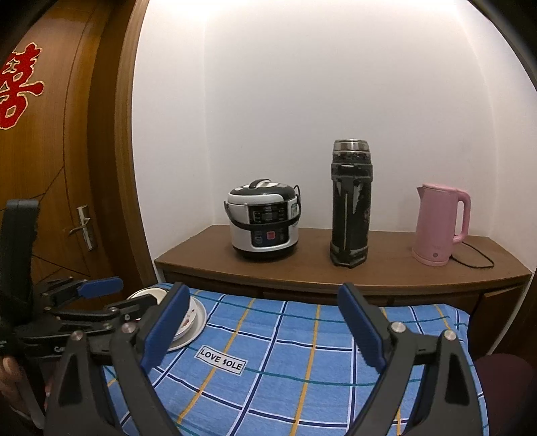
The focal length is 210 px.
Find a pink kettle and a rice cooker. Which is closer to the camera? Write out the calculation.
Pink kettle: at (435, 239), depth ~ 43.5 cm
Rice cooker: at (263, 211), depth ~ 53.7 cm
Compare the depths: 43.5 < 53.7
Closer: pink kettle
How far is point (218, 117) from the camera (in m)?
0.811
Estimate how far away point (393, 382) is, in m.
0.043
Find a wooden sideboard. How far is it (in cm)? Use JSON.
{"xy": [205, 261], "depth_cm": 61.3}
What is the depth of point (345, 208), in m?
0.459
